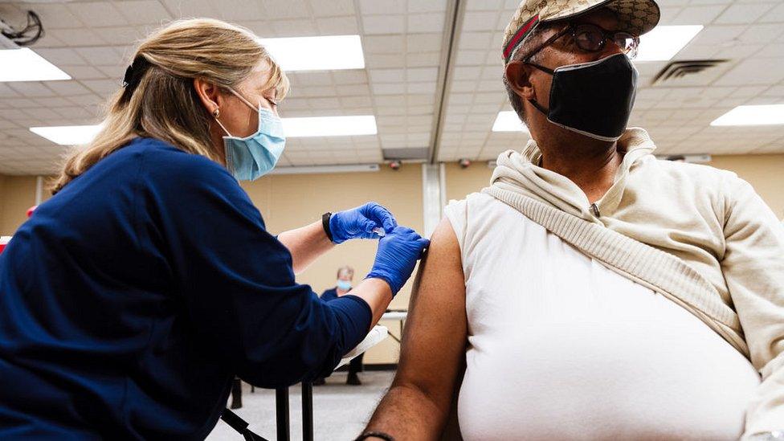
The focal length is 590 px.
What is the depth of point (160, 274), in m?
0.63
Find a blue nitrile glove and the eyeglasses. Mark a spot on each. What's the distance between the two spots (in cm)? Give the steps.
Blue nitrile glove: pixel (361, 222), depth ≈ 114.7 cm
Eyeglasses: pixel (594, 39), depth ≈ 75.5 cm
Difference in the image plane ≈ 39.7 cm
Depth difference = 114.7 - 75.5 = 39.2 cm
Total distance = √(difference in the image plane² + depth difference²) = √(39.7² + 39.2²) = 55.8 cm
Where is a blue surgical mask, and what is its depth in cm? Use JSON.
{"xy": [255, 146], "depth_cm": 95.3}
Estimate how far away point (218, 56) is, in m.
0.82
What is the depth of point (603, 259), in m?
0.63
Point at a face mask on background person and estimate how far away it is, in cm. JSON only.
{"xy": [592, 96], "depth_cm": 74.5}
